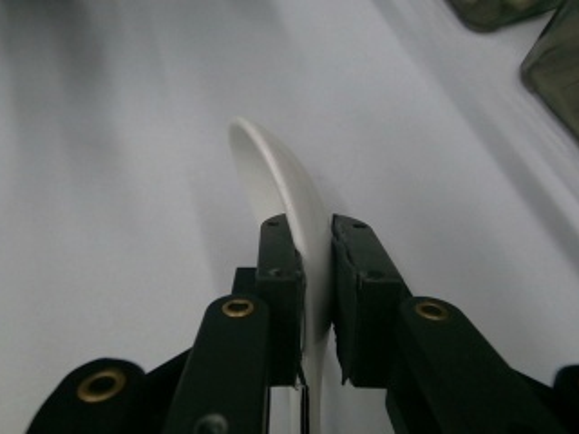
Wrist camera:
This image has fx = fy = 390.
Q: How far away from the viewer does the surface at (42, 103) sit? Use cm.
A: I'd estimate 17.0 cm.
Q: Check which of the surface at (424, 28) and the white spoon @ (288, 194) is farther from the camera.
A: I'd go with the surface at (424, 28).
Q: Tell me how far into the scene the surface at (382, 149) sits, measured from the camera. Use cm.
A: About 15.4 cm from the camera.
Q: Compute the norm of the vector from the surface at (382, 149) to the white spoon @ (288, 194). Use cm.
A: Close to 7.2 cm.
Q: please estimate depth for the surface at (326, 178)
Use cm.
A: 14.9 cm, roughly.
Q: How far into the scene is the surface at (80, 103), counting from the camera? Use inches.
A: The surface at (80, 103) sits about 6.7 in away.
